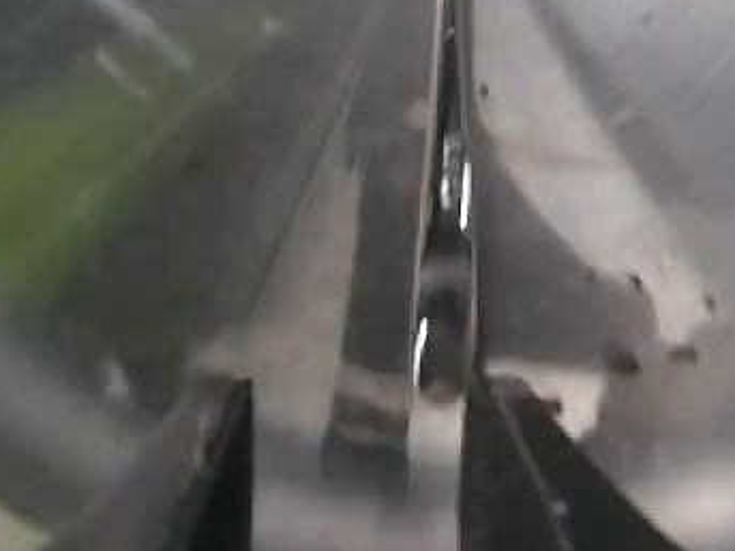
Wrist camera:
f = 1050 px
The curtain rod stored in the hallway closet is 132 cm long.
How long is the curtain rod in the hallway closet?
132 cm
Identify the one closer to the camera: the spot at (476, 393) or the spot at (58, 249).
The nearer one is the spot at (476, 393).
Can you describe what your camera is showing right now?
I see a blurry close-up of a long, narrow, shiny metallic object running down the view between two dark gripper fingers, with grey and pale surfaces around it and a green patch on the left.
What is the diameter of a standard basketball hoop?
18 inches (about 46 cm)
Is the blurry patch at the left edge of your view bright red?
No, the blurry patch at the left edge is green.
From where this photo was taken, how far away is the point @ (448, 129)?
Depth: 0.175 m.
